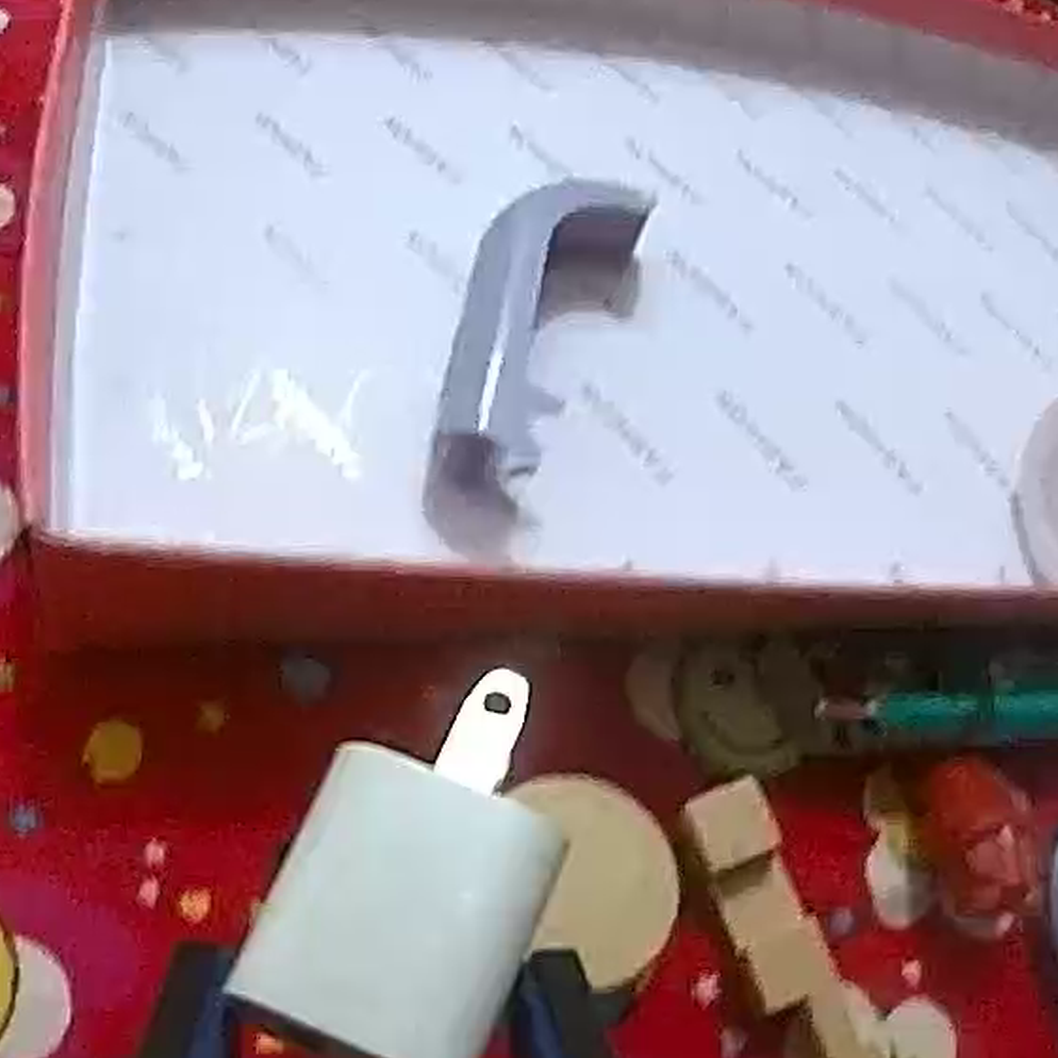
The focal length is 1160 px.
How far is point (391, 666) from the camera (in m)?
0.17
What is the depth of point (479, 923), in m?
0.11
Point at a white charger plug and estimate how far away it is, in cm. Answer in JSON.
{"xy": [385, 947], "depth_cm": 10.5}
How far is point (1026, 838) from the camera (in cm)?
15.5
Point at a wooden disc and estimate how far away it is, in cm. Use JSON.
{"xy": [615, 906], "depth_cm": 15.0}
